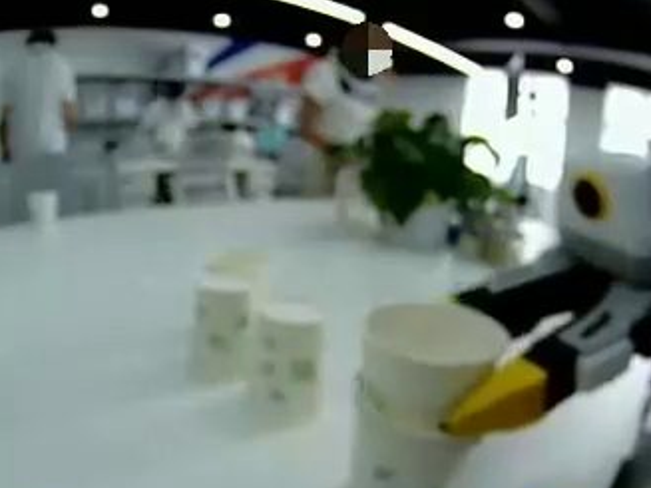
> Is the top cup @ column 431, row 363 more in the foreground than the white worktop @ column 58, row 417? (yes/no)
yes
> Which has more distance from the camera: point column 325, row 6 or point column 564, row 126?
point column 564, row 126
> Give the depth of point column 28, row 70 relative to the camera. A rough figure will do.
1.8 meters
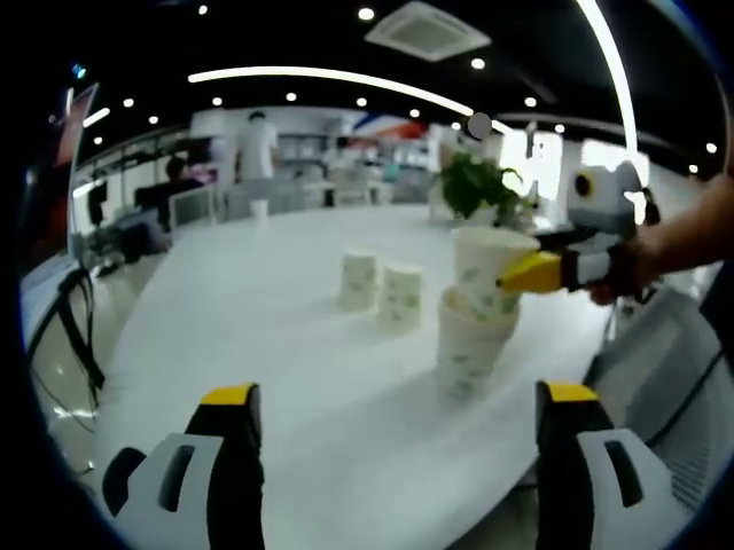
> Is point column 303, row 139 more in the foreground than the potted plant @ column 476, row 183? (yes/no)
no
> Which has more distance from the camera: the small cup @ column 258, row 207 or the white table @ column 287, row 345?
the small cup
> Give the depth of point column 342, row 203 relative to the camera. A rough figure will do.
3.1 meters
